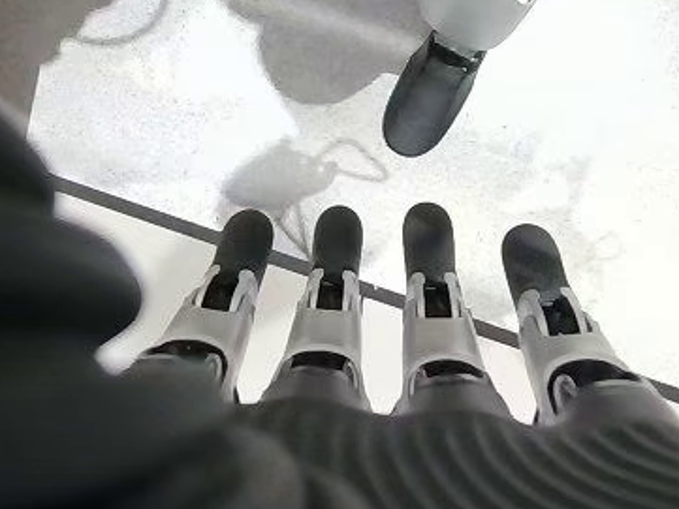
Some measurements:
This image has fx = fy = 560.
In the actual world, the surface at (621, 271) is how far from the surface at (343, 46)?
14.7 in
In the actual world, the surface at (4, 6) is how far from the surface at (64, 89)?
4.0 in
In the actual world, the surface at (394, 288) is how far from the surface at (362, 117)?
7.2 in
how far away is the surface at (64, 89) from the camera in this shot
23.4 in
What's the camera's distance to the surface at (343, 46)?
21.9 in
